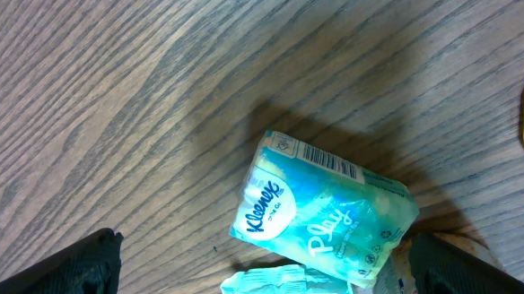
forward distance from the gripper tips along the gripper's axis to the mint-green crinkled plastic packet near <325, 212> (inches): 1.2
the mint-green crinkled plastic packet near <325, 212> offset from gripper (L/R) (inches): 0.9 to the right
